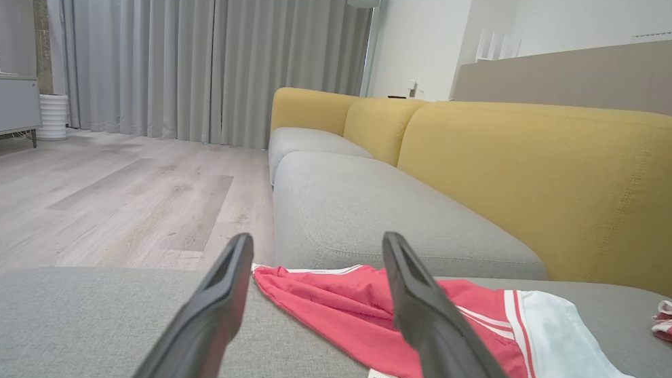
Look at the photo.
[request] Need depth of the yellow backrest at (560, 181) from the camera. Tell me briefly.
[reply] About 80.1 centimetres from the camera.
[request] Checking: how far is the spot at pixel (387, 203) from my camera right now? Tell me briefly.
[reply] Somewhere near 84.2 centimetres.
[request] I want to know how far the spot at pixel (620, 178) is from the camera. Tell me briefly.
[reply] About 68.4 centimetres.
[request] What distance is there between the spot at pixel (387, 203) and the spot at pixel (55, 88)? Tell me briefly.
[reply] Estimated: 350.3 centimetres.
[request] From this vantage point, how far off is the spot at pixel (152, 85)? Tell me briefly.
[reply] Estimated at 320.6 centimetres.
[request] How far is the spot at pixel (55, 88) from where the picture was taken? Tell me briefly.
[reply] Around 288.2 centimetres.
